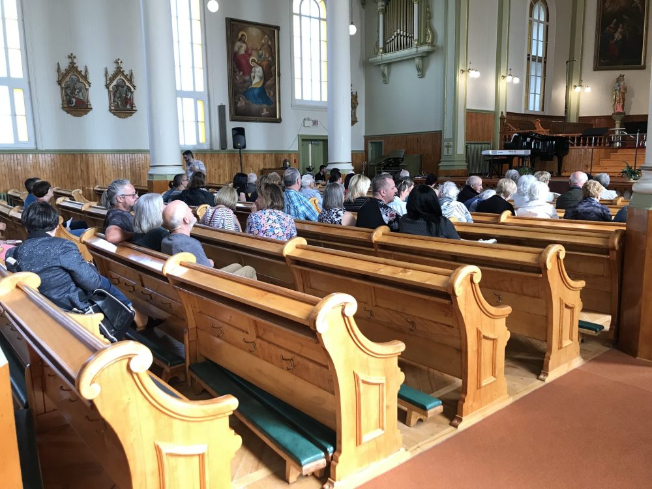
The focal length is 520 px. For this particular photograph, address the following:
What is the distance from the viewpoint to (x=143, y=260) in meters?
3.04

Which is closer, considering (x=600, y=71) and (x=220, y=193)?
(x=220, y=193)

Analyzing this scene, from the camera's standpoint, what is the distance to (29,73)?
11719mm

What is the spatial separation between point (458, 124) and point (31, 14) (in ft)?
35.8

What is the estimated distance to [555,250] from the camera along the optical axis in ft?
9.12

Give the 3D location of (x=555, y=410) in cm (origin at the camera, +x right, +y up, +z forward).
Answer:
(118, -85, 264)

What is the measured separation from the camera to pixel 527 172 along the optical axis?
12.2 metres

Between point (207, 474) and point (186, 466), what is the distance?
0.26ft

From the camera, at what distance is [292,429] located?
2104 millimetres

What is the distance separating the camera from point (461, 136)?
47.9ft

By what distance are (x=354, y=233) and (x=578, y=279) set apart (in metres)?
1.65

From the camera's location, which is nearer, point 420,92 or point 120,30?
point 120,30

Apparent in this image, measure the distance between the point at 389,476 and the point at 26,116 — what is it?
41.8ft

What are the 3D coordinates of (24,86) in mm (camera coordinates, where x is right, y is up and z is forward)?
(-6868, 3601, 11734)

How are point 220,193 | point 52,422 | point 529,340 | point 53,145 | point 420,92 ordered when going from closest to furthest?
point 52,422 → point 529,340 → point 220,193 → point 53,145 → point 420,92

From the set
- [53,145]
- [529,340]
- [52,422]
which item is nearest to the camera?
[52,422]

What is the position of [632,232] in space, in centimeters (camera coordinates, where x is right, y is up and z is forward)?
(196, 8, 330)

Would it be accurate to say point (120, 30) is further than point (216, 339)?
Yes

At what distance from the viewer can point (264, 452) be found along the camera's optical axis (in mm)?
2301

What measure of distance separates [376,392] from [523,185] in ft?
13.8

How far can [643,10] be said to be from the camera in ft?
55.5

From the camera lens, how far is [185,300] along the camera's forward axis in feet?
8.96

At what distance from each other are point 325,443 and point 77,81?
41.9 ft
